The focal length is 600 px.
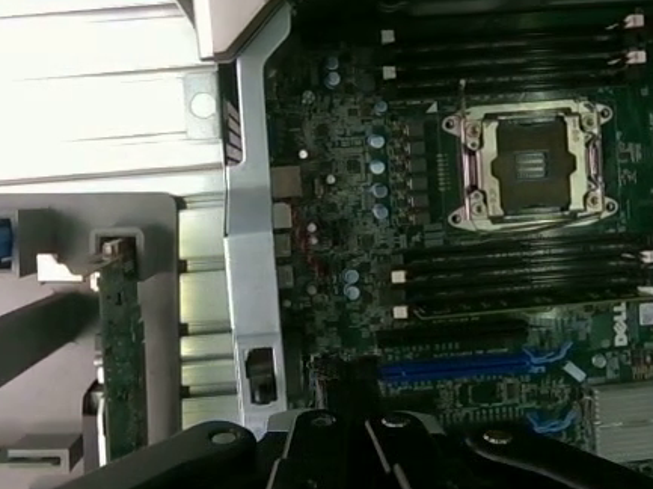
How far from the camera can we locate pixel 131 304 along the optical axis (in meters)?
0.328

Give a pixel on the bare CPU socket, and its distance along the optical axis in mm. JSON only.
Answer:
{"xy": [533, 162], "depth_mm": 350}

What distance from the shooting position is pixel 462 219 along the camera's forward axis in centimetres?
35.2

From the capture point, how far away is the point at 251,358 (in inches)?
8.11

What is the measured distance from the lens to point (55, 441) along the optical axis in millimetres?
359

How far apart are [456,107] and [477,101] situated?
13 mm

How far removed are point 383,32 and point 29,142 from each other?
227 millimetres

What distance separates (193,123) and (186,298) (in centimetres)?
18.2

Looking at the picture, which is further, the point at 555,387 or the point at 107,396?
the point at 555,387

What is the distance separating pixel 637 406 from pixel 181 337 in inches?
11.03

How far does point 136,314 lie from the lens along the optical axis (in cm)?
33.8

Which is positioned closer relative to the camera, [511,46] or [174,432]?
[511,46]

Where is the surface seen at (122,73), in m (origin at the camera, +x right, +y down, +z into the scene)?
(-0.126, -0.106, 0.357)

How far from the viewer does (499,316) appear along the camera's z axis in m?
0.361

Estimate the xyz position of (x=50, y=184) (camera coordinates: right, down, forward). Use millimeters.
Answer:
(-172, -37, 363)

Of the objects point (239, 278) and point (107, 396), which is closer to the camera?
point (239, 278)

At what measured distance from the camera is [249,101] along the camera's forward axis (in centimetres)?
21.2

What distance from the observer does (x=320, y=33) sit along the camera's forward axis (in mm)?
338

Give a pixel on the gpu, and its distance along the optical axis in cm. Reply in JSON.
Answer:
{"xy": [119, 355], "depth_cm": 30.8}
